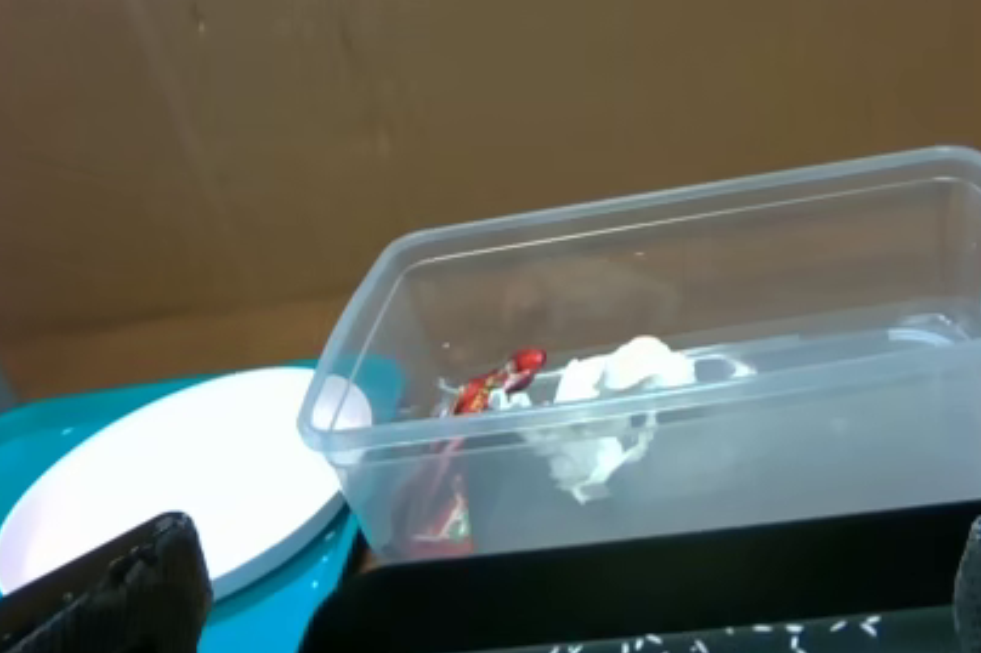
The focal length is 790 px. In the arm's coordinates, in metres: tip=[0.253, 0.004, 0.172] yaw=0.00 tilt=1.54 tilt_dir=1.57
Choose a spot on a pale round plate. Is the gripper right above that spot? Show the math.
Pale round plate: at (205, 455)
Going straight down, the gripper lands: below the image
Error right in the image ≈ -0.251 m
Error up in the image ≈ 0.286 m
Image right, in the arm's axes = (cos(yaw), sin(yaw)) = (cos(0.00), sin(0.00)) = (1.000, 0.000)
Image up, in the arm's axes = (-sin(yaw), cos(yaw)) = (0.000, 1.000)
Move = error right × image right + error up × image up = -0.251 × (1.000, 0.000) + 0.286 × (0.000, 1.000) = (-0.251, 0.286) m
Goal = tip + move = (0.253, 0.004) + (-0.251, 0.286) = (0.002, 0.290) m
Length of the move = √((-0.251)² + 0.286²) = 0.381 m
Lined up (within 0.02 m)? 0.381 ≥ 0.02, so no
